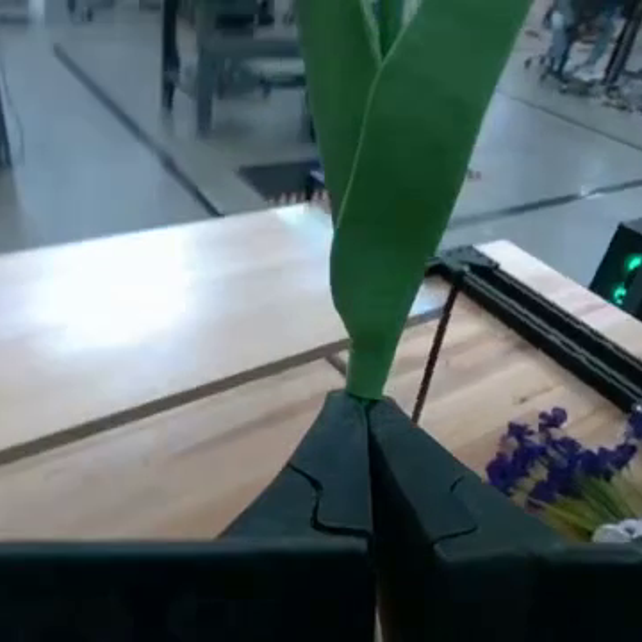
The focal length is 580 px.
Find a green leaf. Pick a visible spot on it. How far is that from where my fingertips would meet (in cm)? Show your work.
Where the fingertips would meet: at (368, 426), depth ≈ 11.0 cm
Green leaf: at (439, 72), depth ≈ 9.3 cm
Ahead = object depth − fingertip depth = 9.3 − 11.0 = -1.7 cm
Right of the fingertips ≈ 1.0 cm
Down from the fingertips ≈ -6.0 cm
Straight-line distance = √(ahead² + right² + down²) = √((-1.7)² + 1.0² + (-6.0)²) = 6.3 cm
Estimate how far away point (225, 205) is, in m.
2.80
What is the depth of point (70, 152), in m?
3.13
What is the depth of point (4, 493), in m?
0.44
